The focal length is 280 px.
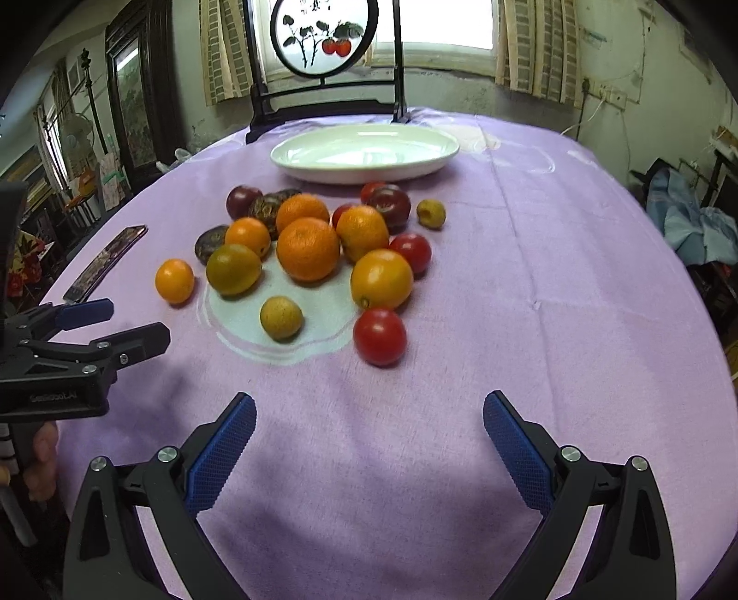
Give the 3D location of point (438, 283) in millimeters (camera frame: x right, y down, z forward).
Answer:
(47, -21, 193)

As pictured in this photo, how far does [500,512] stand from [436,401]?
0.07 metres

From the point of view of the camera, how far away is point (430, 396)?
0.14m

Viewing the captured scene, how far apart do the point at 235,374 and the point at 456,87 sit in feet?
4.03

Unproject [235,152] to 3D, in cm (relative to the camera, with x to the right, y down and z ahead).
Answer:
(-26.8, -32.2, 45.4)

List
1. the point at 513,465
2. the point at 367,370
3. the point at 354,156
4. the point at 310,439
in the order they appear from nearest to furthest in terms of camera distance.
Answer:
1. the point at 513,465
2. the point at 310,439
3. the point at 367,370
4. the point at 354,156

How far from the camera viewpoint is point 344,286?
0.20 meters

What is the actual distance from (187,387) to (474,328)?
0.18 metres

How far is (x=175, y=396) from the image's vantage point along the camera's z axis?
0.14m

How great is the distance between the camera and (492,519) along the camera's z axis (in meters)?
0.09

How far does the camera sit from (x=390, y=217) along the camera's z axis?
0.720ft

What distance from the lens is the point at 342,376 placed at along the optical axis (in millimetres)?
150

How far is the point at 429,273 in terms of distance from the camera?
20.1cm

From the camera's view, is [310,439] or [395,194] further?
[395,194]

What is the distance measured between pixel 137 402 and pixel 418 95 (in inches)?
50.00

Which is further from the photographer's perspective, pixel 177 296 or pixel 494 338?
pixel 177 296

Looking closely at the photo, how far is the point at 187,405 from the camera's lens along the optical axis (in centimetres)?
13.9

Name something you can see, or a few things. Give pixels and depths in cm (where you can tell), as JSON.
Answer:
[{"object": "round painted panel", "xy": [322, 41]}, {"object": "small tan fruit", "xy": [281, 318], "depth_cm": 15.7}]
